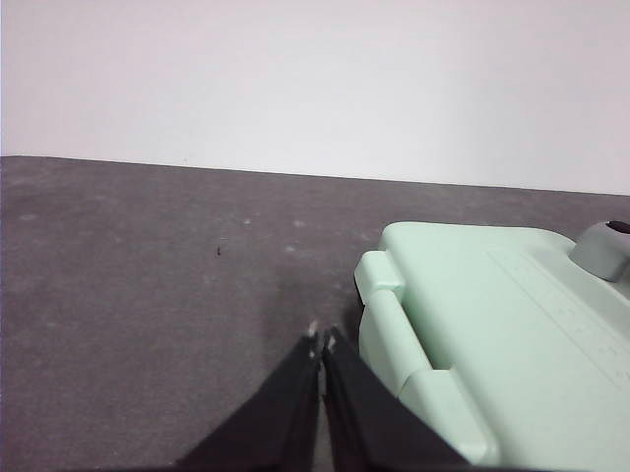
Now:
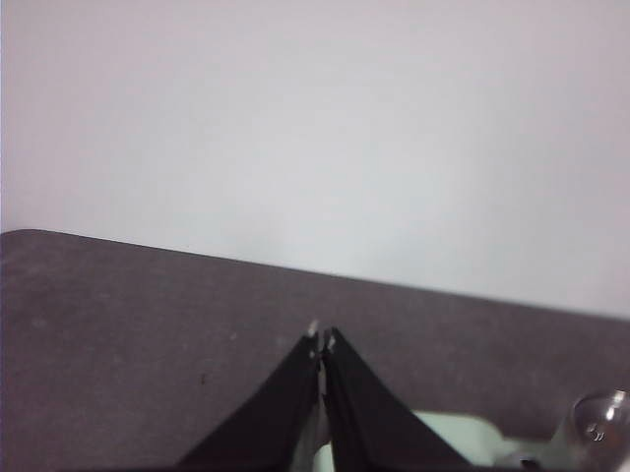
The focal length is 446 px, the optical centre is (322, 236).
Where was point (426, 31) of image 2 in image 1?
out of view
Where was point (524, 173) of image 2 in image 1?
[538, 33]
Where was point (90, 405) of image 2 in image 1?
[91, 273]
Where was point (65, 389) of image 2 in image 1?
[61, 263]
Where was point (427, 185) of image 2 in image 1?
[436, 58]
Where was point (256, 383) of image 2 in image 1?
[278, 252]
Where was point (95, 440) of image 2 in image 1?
[100, 298]
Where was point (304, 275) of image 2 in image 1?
[315, 179]
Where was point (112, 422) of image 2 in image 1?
[118, 285]
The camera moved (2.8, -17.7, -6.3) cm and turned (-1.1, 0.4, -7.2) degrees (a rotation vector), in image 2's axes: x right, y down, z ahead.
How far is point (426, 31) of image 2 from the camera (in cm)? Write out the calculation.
Same point in image 1: out of view, so can't triangulate
Depth ≈ 63.9 cm
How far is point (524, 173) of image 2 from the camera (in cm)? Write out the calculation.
Same point in image 1: (538, 33)
Lens distortion: small
Corrected for the turn = (538, 33) rotated by (1.1, -0.4, 7.2) degrees = (560, 52)
Parallax in y = 52 − 173 = -121 px
Pixels from centre = 52 − 236 = -184 px
Depth = (focal length × move down − pixels from centre × move ahead) ÷ parallax = (446 × (-17.7) − (-184) × (-6.3)) ÷ (-121) = (-7894.2 − 1159.2) ÷ (-121) = -9053.4 ÷ (-121) = 74.8 cm
